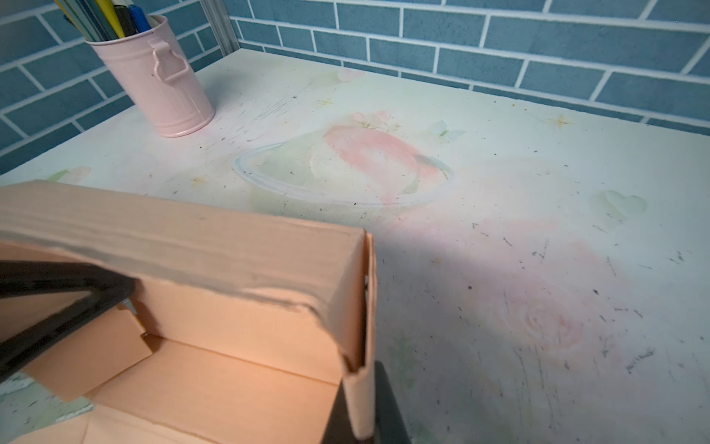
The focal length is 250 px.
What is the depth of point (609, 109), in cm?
33.7
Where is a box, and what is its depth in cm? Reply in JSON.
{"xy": [146, 367], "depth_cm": 17.0}
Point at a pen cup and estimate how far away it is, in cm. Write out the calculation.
Location: (144, 59)
Endpoints: (127, 93), (187, 62)
Apparent size = √((187 - 127)² + (93 - 62)²) = 68 px
Actual size ≈ 8.9 cm
Depth = focal length × actual size / apparent size = 250 × 8.9 / 68 = 32.7 cm
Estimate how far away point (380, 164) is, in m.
0.311
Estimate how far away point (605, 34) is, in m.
0.296
